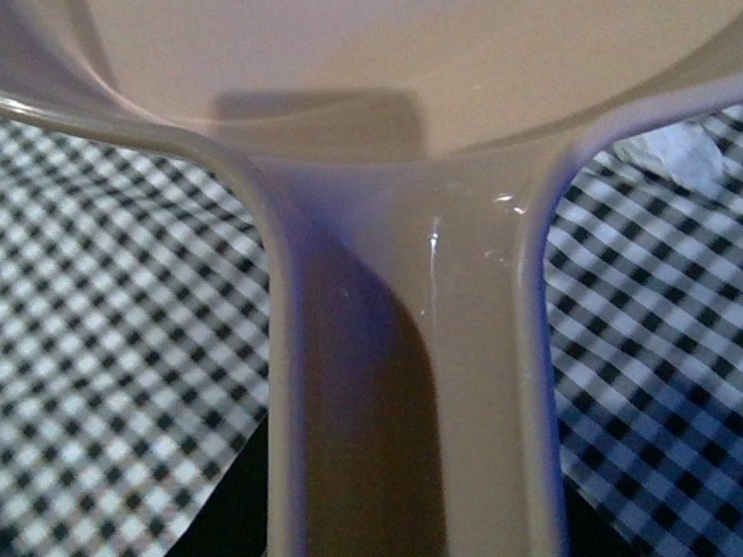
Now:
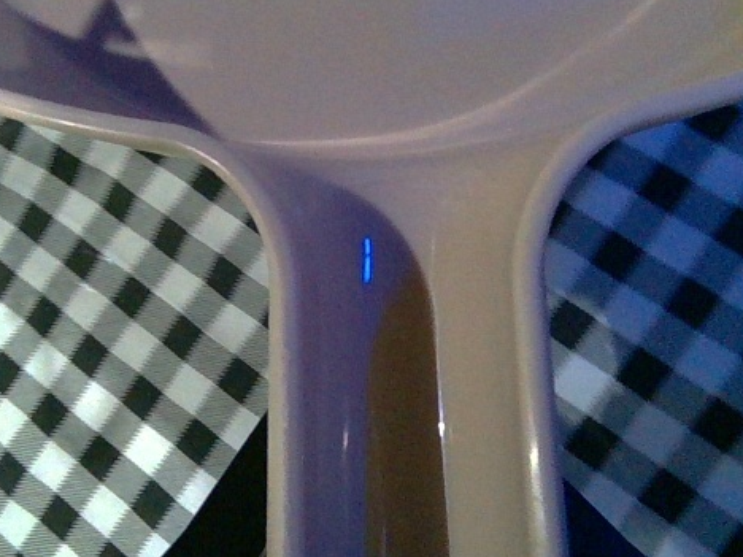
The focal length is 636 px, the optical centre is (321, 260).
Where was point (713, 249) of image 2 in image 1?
[717, 523]
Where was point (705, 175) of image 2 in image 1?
[712, 482]
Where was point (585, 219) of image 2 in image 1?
[650, 495]
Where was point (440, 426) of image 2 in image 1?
moved
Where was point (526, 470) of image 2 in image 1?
on the gripper
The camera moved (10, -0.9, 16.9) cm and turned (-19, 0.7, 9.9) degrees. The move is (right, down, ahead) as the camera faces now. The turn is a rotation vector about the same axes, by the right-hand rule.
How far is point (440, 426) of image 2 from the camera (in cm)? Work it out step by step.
In image 1: it moved, so can't triangulate
Estimated depth ≈ 7.5 cm
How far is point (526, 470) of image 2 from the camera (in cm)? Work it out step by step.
In image 1: it moves with the camera, so can't triangulate
Estimated depth ≈ 6.7 cm
